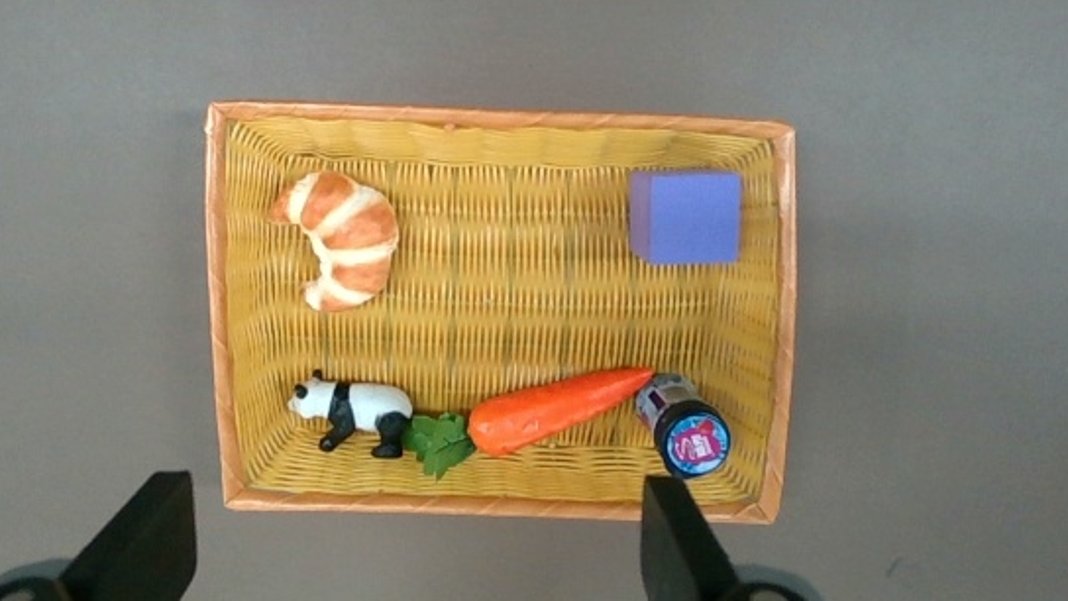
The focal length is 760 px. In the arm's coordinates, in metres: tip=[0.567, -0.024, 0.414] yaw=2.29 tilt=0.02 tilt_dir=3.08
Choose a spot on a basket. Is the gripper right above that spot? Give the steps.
Basket: pixel (519, 287)
Where the gripper would land: (446, 273)
Offset right in the image ≈ 0.055 m
Offset up in the image ≈ -0.012 m
Image right, in the arm's axes = (cos(yaw), sin(yaw)) = (cos(2.29), sin(2.29)) = (-0.659, 0.752)
Image up, in the arm's axes = (-sin(yaw), cos(yaw)) = (-0.752, -0.659)
Move = offset right * image right + offset up * image up = 0.055 * (-0.659, 0.752) + (-0.012) * (-0.752, -0.659) = (-0.027, 0.049) m
Target = tip + move = (0.567, -0.024) + (-0.027, 0.049) = (0.540, 0.025) m
Distance to move = sqrt((-0.027)^2 + 0.049^2) = 0.056 m
Lined up (within 0.02 m)? 0.056 >= 0.02, so no
